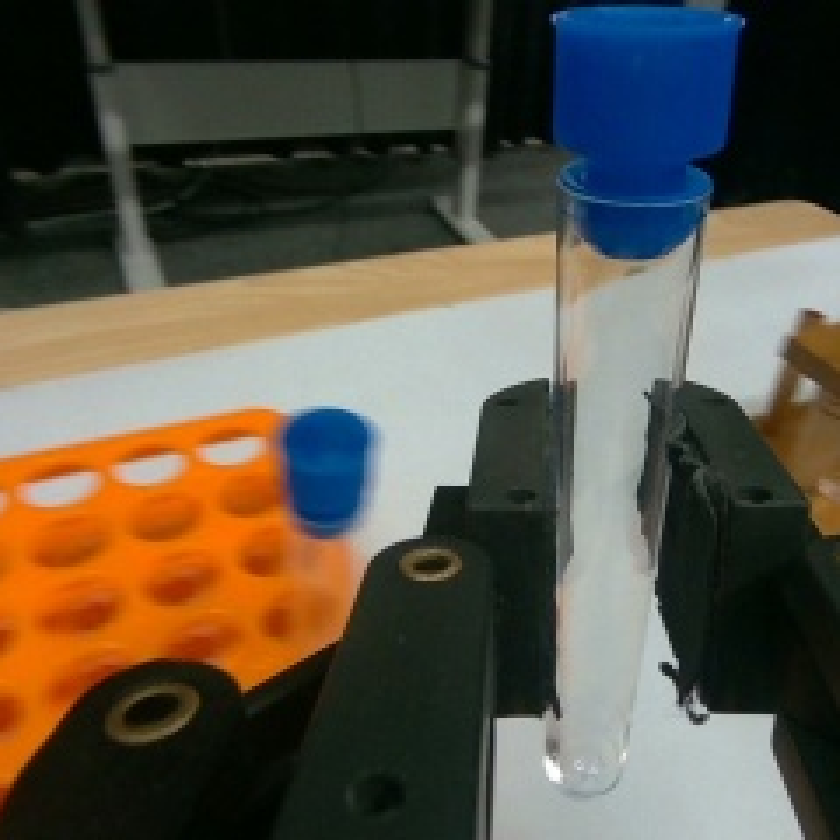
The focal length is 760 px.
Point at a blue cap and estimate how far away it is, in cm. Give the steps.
Pixel: (327, 435)
Edge pixels: (327, 411), (327, 537)
Span in pixels = 537 - 411 = 126 px
Physical span ~ 2.2 cm
Distance from the camera = focal length * physical span / span in pixels = 760 * 2.2 / 126 = 13.3 cm
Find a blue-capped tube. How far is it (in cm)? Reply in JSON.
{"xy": [642, 71], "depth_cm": 5.4}
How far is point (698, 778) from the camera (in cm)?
21.4
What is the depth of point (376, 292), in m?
0.44
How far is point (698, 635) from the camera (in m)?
0.08
